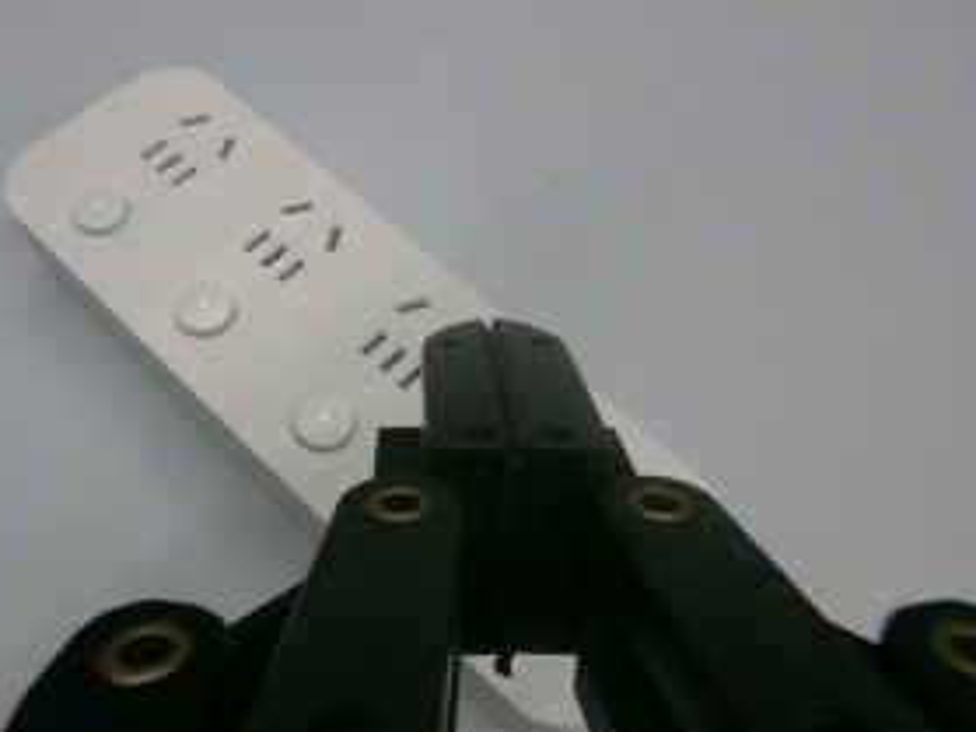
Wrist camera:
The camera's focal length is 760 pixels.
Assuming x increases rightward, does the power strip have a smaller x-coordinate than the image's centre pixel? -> yes
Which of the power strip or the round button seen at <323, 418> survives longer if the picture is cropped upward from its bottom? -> the power strip
